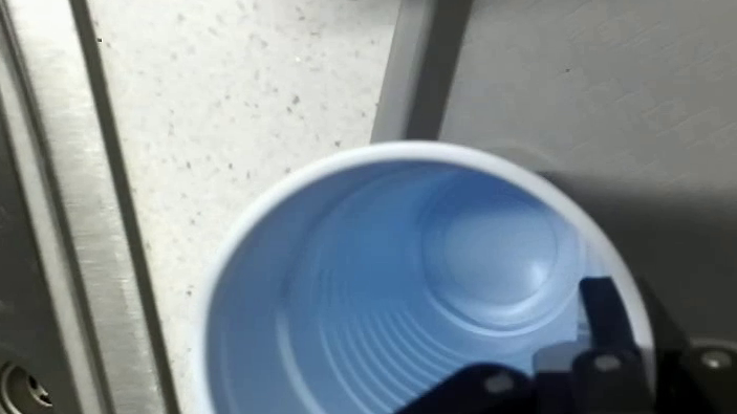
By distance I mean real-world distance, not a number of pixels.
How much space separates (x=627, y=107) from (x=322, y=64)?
109mm

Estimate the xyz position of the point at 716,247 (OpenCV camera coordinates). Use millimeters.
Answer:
(121, 14, 253)

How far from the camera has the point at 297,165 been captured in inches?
11.62

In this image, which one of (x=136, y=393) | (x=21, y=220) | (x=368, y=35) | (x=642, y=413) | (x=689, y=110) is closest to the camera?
(x=642, y=413)

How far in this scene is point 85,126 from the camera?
0.32 m

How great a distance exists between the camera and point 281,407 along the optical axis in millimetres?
194

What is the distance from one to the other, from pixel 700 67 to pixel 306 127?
14.0 centimetres

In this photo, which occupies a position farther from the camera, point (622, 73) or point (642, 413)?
point (622, 73)

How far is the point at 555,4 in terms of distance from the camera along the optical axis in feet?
0.82

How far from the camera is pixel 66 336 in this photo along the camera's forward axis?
34.6 cm

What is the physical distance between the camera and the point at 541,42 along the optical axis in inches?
10.05

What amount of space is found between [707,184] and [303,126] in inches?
5.75

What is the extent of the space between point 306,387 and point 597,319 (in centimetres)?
9.0

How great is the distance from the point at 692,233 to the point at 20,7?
0.26 metres

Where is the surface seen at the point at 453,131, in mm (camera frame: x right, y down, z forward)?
(30, -27, 271)

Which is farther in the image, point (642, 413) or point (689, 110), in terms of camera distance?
point (689, 110)

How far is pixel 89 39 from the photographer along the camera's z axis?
0.31 m

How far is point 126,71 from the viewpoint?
0.31 meters

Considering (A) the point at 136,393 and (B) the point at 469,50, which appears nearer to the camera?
(B) the point at 469,50

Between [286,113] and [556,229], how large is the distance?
10.8 cm

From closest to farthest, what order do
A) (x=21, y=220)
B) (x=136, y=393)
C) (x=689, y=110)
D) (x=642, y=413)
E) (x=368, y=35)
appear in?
(x=642, y=413)
(x=689, y=110)
(x=368, y=35)
(x=136, y=393)
(x=21, y=220)

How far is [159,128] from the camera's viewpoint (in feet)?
1.01

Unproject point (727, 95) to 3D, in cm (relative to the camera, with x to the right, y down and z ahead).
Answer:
(11.8, -3.7, 24.1)
